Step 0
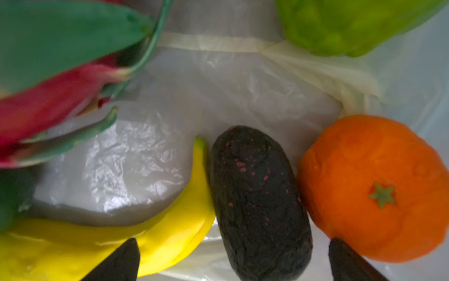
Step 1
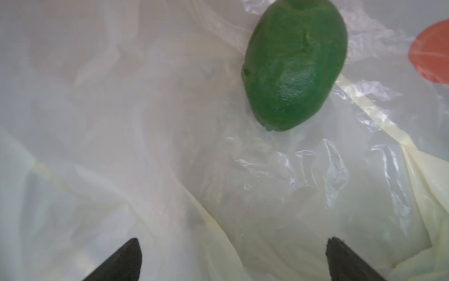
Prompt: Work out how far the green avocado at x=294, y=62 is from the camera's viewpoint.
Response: 11.1 cm

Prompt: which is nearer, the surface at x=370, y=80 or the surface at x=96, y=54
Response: the surface at x=370, y=80

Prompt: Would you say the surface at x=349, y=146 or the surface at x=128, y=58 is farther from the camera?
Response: the surface at x=128, y=58

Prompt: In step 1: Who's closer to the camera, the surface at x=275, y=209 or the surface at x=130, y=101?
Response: the surface at x=275, y=209

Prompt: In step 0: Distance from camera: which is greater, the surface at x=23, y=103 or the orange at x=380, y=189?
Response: the orange at x=380, y=189

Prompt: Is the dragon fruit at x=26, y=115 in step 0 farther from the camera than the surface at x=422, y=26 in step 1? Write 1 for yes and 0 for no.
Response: 0

